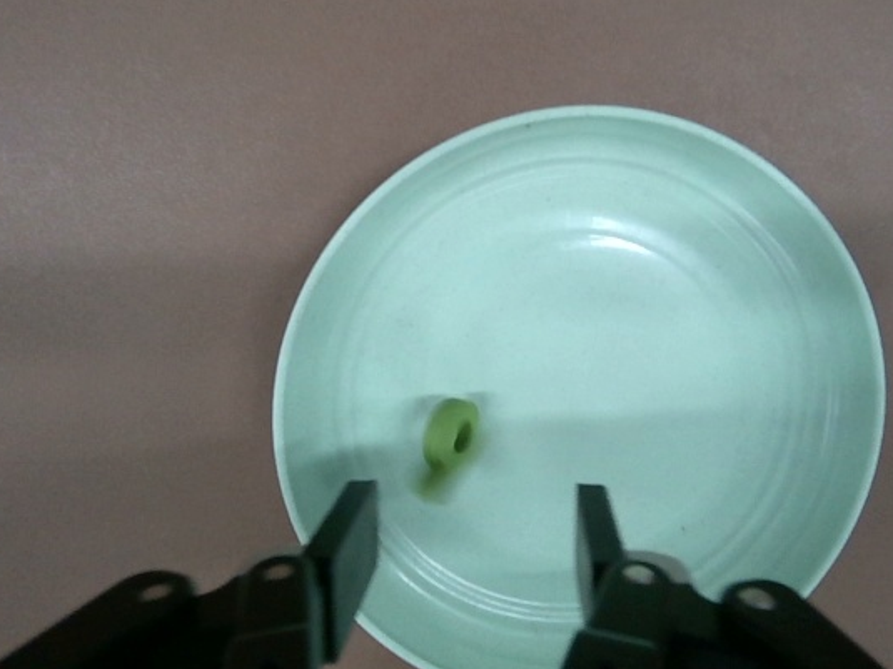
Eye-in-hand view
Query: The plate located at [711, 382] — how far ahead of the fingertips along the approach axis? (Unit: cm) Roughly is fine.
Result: 7 cm
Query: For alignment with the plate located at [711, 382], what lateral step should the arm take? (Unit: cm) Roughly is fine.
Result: 8 cm to the right
